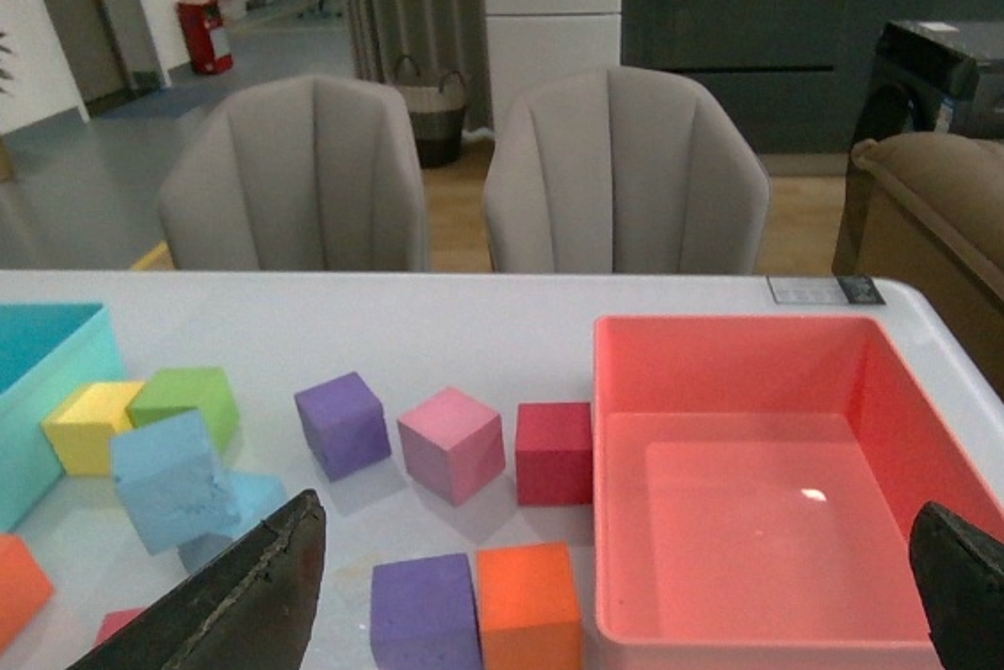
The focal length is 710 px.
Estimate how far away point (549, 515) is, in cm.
57.6
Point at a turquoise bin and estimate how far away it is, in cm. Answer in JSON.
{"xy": [82, 353], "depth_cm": 64.4}
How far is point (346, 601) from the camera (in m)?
0.51
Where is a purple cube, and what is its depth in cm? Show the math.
Position in the image: (422, 604)
Edges: (371, 633), (475, 620)
Apparent size = √((475 − 371)² + (633 − 620)²) = 105 px
Actual size ≈ 6.1 cm
Depth = focal length × actual size ÷ apparent size = 710 × 6.1 ÷ 105 = 41.2 cm
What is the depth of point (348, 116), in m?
1.13
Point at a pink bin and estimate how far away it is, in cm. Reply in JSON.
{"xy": [775, 451], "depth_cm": 62.9}
